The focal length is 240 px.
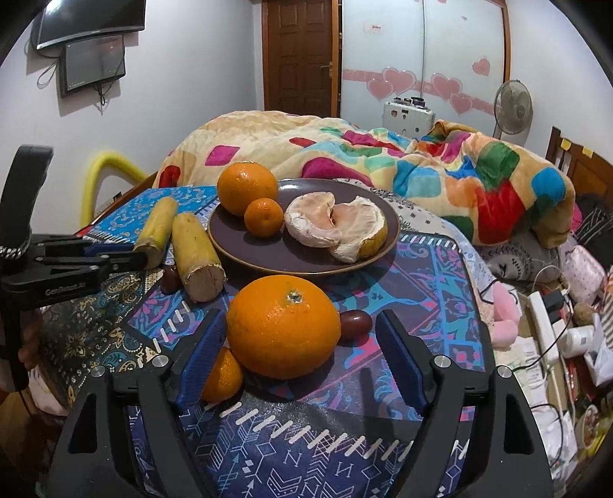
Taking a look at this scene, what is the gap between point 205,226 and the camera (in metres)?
0.26

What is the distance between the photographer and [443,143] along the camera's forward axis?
0.77m

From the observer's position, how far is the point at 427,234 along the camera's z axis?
0.24 m

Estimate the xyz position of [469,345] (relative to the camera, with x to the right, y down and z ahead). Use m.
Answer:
(0.124, 0.067, 0.131)

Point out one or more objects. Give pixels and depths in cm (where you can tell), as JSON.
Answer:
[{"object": "dark red date", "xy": [354, 321], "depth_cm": 14.3}, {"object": "small mandarin", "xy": [224, 375], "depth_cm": 10.3}, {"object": "dark plate", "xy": [238, 244], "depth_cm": 21.5}, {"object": "large orange", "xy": [283, 325], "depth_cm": 10.7}, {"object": "colourful blanket", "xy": [382, 161], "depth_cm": 51.0}, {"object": "power strip", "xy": [544, 325]}]

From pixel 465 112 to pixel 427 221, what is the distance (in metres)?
1.99

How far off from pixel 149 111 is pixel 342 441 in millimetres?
1715

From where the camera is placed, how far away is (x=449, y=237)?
0.766ft

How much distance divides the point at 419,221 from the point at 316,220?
137 mm

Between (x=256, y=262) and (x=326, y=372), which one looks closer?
(x=326, y=372)

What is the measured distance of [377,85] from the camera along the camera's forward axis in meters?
1.50

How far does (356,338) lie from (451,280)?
11.1cm

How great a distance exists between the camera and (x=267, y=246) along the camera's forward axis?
217 mm

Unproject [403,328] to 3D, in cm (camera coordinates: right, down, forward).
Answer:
(4.4, 3.2, 9.0)

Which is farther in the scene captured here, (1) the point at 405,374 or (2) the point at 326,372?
(2) the point at 326,372

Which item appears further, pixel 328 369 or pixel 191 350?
pixel 328 369

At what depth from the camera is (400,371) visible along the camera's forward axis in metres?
0.08

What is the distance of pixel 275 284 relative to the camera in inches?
4.99
